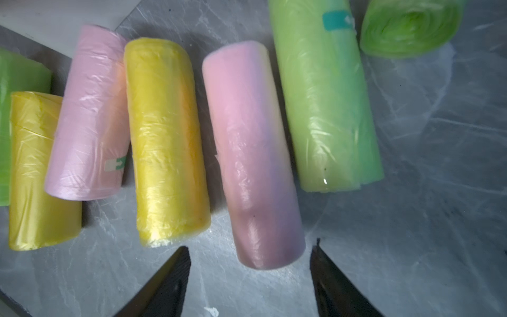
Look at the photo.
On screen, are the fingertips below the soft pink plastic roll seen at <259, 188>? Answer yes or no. Yes.
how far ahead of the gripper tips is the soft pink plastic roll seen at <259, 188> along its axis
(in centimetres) 2.3 cm.
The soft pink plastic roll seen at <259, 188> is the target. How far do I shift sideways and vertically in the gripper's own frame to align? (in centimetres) Right by 0.6 cm and up by 2.5 cm.
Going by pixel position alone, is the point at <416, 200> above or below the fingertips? Above.
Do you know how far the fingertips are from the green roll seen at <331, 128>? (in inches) 3.1 in.
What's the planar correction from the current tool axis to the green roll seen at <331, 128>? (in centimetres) Right by 4.4 cm and up by 5.7 cm.
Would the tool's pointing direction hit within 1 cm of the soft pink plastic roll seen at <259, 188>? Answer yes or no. No.
